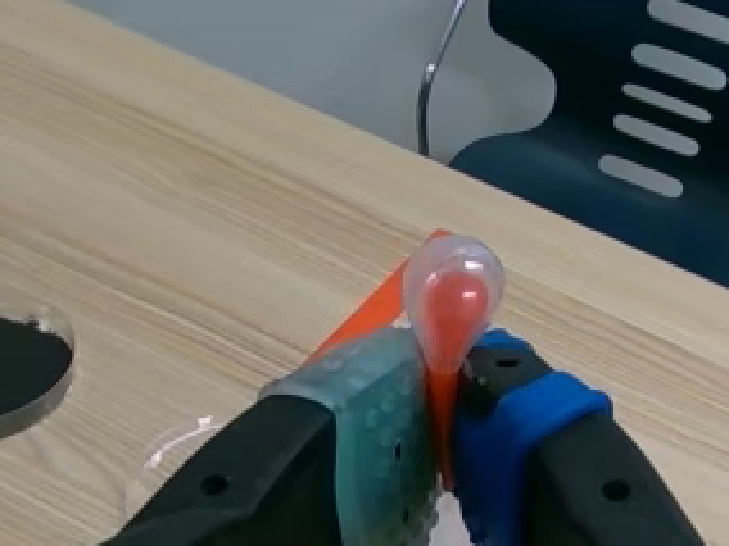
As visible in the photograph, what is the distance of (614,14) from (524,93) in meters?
0.22

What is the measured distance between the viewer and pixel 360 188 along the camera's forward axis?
61.6cm

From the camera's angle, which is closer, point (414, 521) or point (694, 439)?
point (414, 521)

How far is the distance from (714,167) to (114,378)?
0.90 m

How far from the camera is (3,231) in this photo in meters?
0.54

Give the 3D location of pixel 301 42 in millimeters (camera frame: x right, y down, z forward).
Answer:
(-72, -278, 1271)

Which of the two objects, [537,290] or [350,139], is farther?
[350,139]

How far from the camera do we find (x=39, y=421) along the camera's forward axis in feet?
1.48

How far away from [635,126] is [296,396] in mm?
1154

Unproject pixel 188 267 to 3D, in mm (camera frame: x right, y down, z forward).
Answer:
(-88, -2, 540)

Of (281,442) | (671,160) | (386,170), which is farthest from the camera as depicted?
(671,160)

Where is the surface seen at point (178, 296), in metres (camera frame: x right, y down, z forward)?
(-0.090, 0.012, 0.523)

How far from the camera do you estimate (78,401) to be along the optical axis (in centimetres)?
46.1

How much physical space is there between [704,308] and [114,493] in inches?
13.37

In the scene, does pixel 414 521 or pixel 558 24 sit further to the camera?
pixel 558 24

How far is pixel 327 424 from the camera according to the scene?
9.9 cm

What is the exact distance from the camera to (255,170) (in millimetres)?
616

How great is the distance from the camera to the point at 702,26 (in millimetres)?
1087

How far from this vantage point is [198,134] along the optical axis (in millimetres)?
637

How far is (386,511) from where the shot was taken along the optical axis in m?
0.11

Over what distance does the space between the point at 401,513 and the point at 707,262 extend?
1070 mm

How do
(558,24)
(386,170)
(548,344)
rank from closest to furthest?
(548,344) < (386,170) < (558,24)

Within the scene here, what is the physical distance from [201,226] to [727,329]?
0.30 metres
